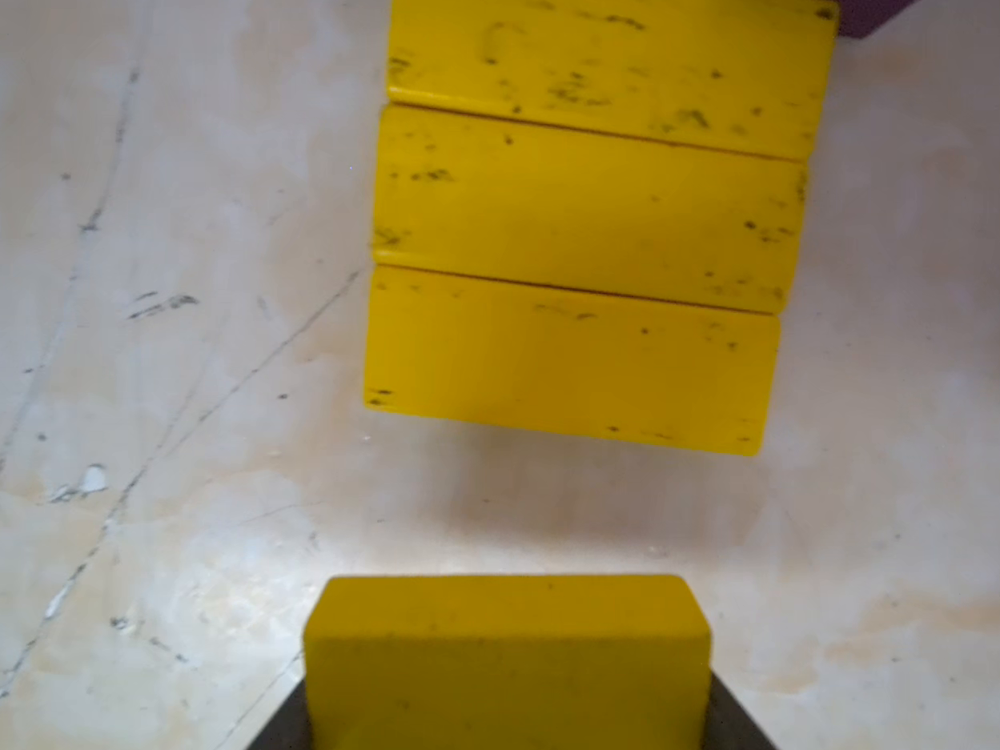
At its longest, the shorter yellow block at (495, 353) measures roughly 9 cm.
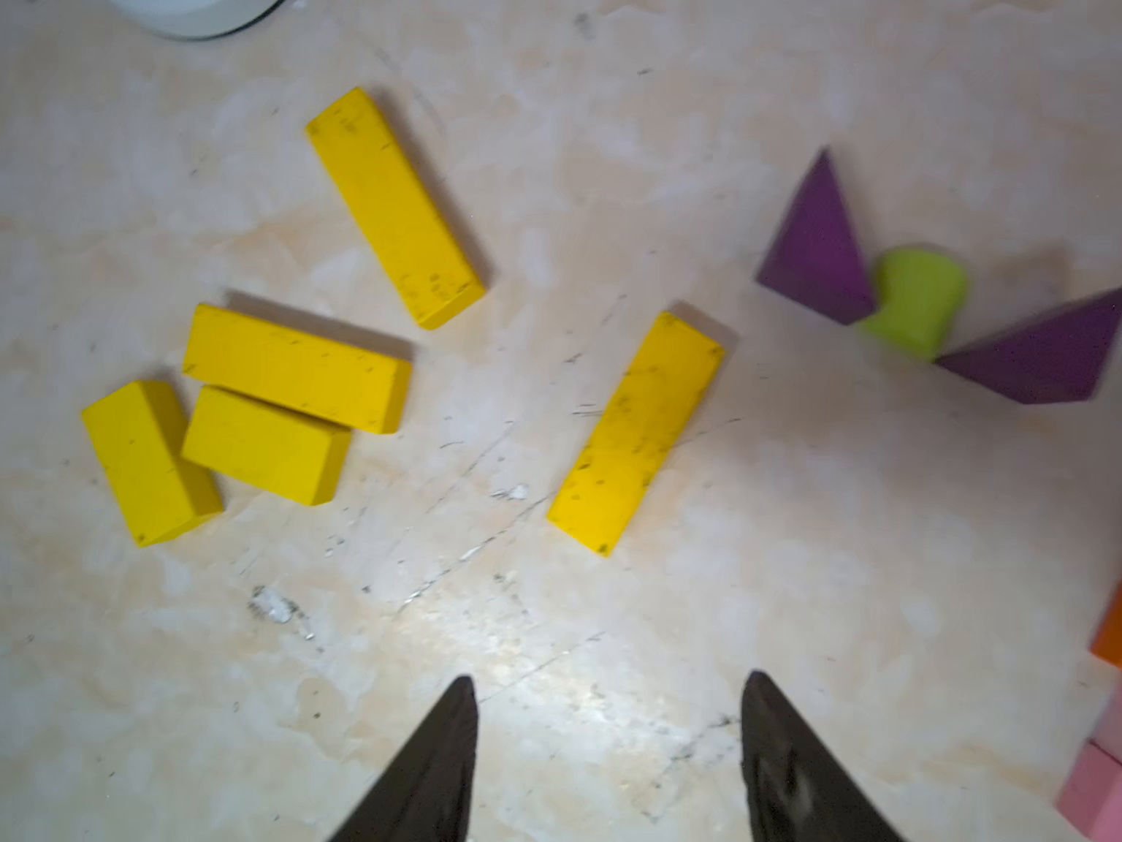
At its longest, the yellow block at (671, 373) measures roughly 9 cm.
